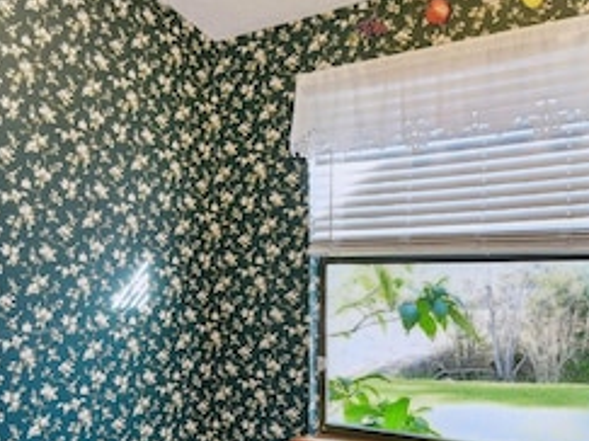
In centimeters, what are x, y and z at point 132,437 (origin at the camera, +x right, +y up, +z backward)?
(-75, -100, -300)

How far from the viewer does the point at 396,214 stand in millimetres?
3034

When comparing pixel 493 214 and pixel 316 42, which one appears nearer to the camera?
pixel 493 214

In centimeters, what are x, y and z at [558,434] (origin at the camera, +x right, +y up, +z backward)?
(102, -85, -265)

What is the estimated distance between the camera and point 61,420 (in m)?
2.70

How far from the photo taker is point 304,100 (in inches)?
129

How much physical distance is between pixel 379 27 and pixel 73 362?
6.45 feet

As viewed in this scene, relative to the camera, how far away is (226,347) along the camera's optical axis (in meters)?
3.44

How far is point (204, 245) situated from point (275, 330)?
58cm

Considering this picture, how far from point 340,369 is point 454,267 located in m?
0.72

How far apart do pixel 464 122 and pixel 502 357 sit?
98cm

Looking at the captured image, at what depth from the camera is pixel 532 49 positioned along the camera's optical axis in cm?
278

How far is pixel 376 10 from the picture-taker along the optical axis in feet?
10.5

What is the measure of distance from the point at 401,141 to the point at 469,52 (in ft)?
1.43

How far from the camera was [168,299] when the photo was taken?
10.7 ft

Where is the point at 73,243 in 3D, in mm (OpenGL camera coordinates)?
(-929, -105, -2830)

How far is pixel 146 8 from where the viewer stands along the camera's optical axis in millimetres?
3302

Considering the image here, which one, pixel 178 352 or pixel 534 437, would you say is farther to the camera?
pixel 178 352

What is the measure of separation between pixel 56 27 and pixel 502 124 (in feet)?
6.05

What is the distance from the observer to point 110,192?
302 cm

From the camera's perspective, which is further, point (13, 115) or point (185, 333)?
point (185, 333)
